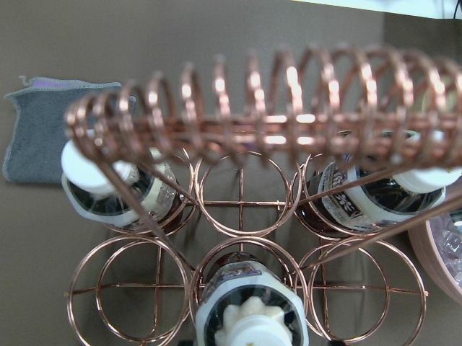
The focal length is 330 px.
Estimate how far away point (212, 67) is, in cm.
42.0
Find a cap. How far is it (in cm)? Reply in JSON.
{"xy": [257, 329], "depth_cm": 14.6}
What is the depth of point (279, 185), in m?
0.386
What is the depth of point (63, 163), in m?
0.164
